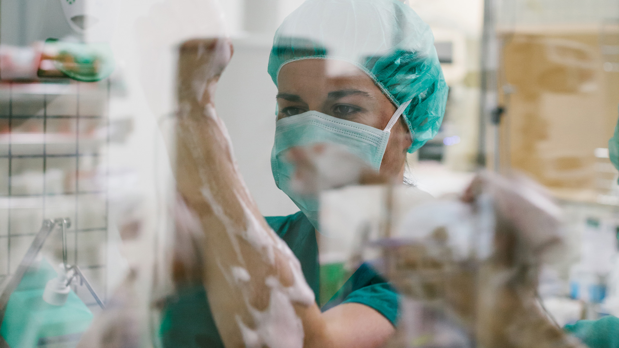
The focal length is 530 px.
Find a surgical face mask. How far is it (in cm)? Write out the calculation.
Location: (327, 134)
Edge pixels: (271, 169), (410, 102)
Span in the image = √((410 - 271)² + (169 - 102)²) = 154 px
Physical span ≈ 18.0 cm
Distance = focal length × physical span / span in the image = 530 × 18.0 / 154 = 61.9 cm
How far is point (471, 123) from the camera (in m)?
0.69
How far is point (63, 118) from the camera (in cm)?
55.8
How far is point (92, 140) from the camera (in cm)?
56.7
